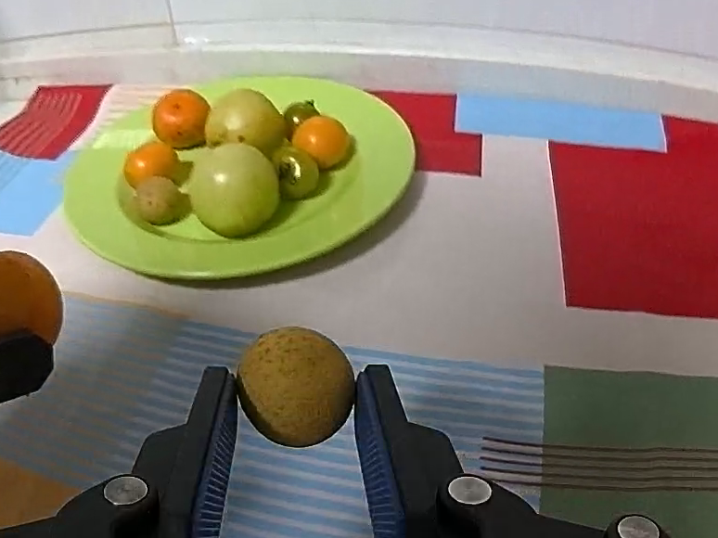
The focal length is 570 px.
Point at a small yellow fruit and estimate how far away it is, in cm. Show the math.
Position in the image: (294, 375)
Endpoints: (238, 387), (353, 387)
Size in the image = 353 − 238 = 115 px
True size ≈ 2.4 cm
Distance from the camera = focal length × true size ÷ size in the image = 570 × 2.4 ÷ 115 = 11.9 cm
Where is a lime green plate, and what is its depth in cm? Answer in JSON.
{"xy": [356, 195], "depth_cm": 31.6}
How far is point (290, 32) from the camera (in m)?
0.427
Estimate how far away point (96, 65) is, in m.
0.477
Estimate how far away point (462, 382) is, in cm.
22.9
